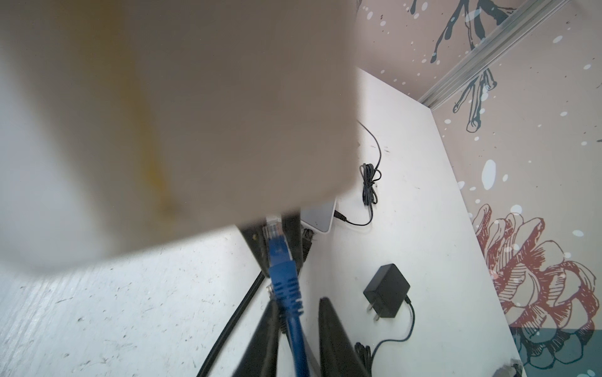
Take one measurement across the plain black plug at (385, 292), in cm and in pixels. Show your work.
True span ≈ 5.5 cm
Endpoints: (370, 304), (405, 278)
Span in the image = √((405 - 370)² + (304 - 278)²) = 44 px
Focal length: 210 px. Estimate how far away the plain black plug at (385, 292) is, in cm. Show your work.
Depth = focal length · true span / span in the image = 210 · 5.5 / 44 = 26.2 cm
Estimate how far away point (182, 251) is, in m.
0.20
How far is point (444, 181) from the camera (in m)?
0.47
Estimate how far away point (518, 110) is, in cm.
46.4
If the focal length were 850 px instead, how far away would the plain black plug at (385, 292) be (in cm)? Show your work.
Depth = focal length · true span / span in the image = 850 · 5.5 / 44 = 106.2 cm
